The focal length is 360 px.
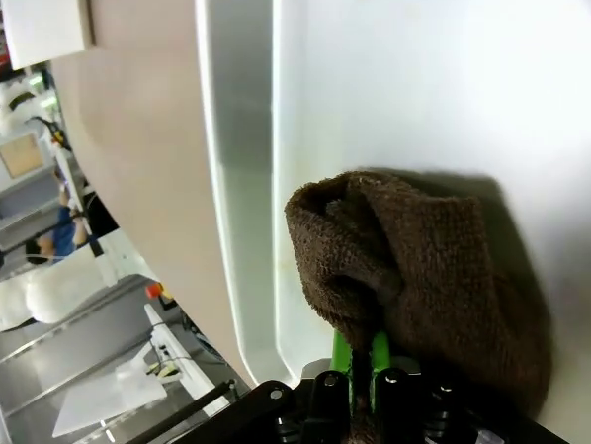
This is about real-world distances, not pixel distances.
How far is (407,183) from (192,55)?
13.8 centimetres

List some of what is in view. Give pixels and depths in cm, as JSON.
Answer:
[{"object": "cloth", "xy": [423, 274], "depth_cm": 9.6}]

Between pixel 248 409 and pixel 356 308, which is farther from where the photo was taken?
pixel 356 308

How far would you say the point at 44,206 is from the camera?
419.1 centimetres

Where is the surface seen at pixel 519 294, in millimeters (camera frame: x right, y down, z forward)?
(71, 22, 97)

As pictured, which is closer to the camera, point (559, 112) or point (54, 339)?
point (559, 112)

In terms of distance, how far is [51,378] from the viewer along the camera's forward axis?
2749 mm

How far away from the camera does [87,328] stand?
10.458ft

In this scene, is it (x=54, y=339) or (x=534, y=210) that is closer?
(x=534, y=210)

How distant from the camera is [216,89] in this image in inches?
5.46

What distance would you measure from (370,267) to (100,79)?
37.4 centimetres

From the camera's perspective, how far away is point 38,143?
2.313 m

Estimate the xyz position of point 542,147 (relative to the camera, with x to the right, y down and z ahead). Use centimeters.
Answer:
(6.3, -2.0, 7.6)

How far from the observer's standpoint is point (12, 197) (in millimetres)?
4166

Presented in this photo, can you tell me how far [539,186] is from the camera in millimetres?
81

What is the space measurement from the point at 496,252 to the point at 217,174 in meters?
0.120

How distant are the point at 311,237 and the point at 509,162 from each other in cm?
6.5

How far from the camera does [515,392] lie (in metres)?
0.084
